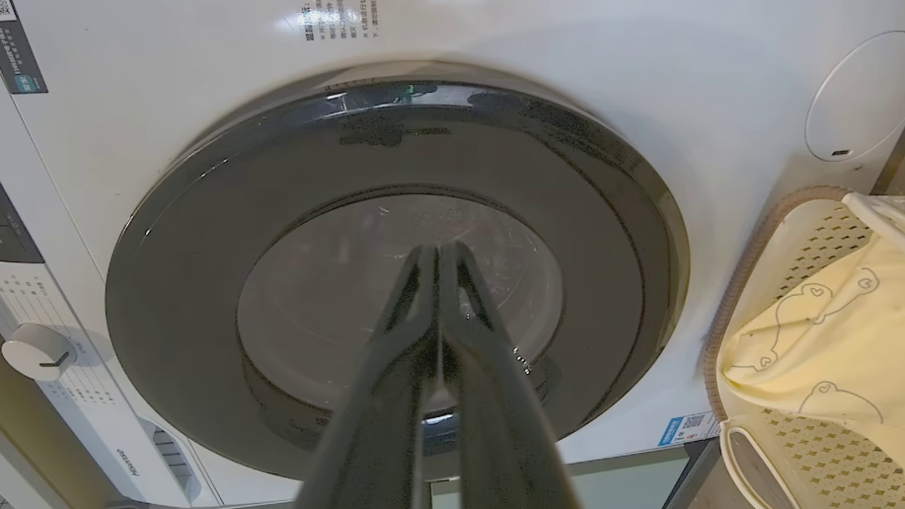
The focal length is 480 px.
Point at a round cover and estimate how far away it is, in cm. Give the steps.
Location: (866, 97)
Opposite edges: (833, 161), (902, 30)
Span in the image = √((902 − 833)² + (161 − 30)²) = 148 px
Physical span ≈ 11.2 cm
Distance from the camera = focal length × physical span / span in the image = 480 × 11.2 / 148 = 36.3 cm
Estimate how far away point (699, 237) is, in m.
0.425
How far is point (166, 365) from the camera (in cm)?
39.1
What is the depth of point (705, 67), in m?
0.337
